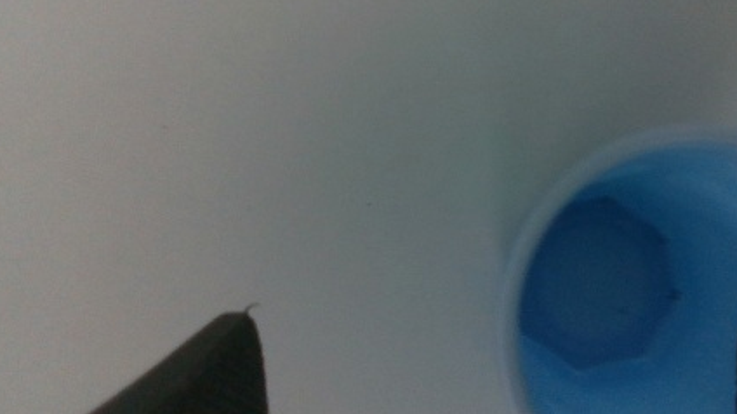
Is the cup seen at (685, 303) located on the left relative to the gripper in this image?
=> Nope
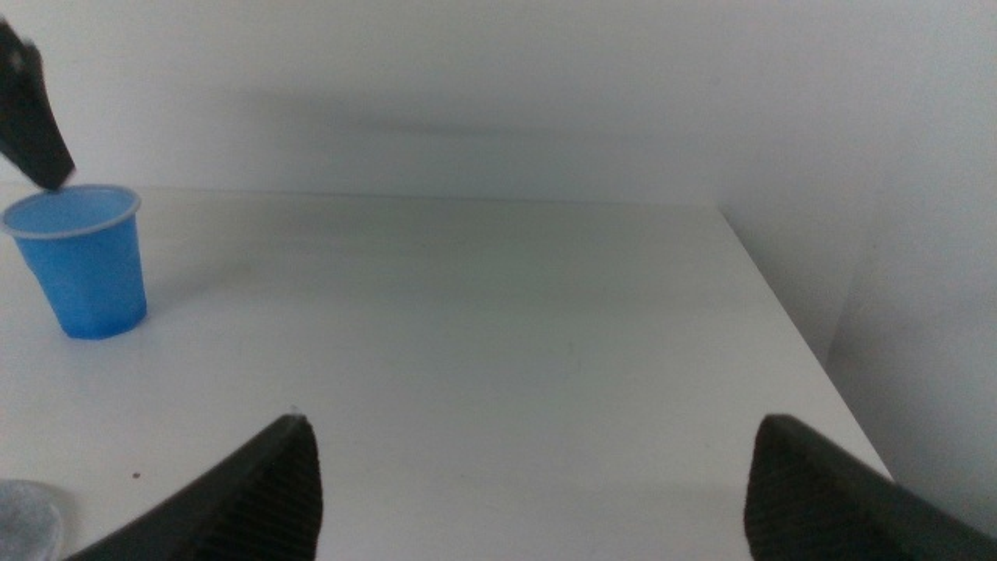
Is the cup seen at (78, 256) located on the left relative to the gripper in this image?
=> Yep
